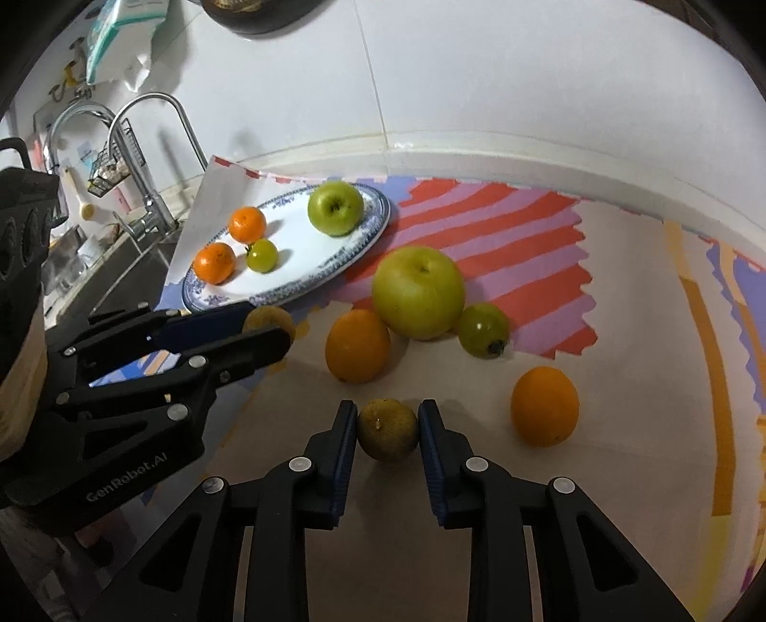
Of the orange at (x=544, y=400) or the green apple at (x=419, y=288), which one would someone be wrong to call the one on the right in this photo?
the green apple
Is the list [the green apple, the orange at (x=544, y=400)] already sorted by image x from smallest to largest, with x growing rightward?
yes
